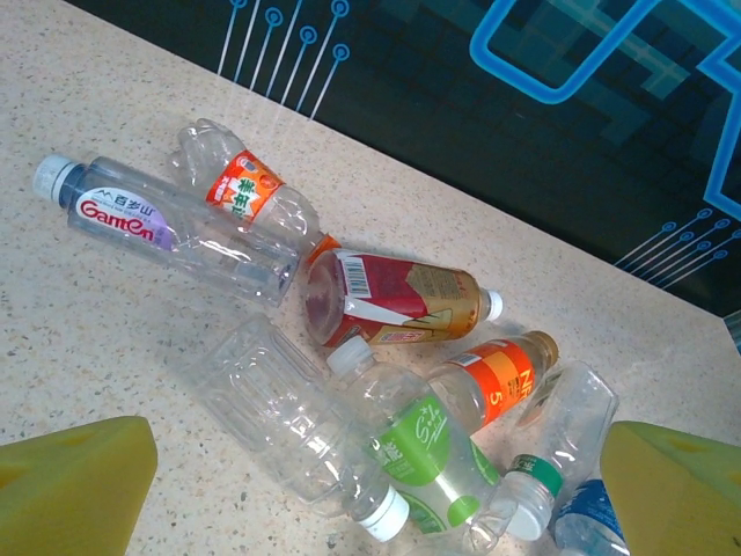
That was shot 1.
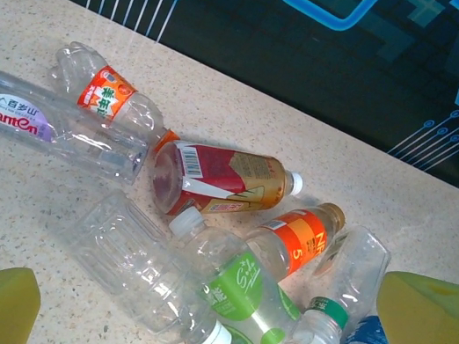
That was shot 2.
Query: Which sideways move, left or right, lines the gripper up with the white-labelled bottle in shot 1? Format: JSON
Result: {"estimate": "left"}
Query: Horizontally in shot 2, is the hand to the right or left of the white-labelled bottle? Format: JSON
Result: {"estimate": "right"}
